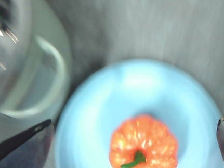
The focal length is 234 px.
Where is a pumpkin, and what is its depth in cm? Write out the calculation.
Position in the image: (143, 150)
Edges: (109, 150), (177, 150)
Apparent span = 177 - 109 = 68 px
Physical span ≈ 7.1 cm
Distance from the camera = focal length · physical span / apparent span = 234 · 7.1 / 68 = 24.4 cm
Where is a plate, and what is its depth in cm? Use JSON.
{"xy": [91, 113], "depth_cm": 30.8}
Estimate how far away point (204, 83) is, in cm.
31.8
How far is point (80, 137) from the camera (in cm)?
30.1
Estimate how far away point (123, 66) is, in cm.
30.4
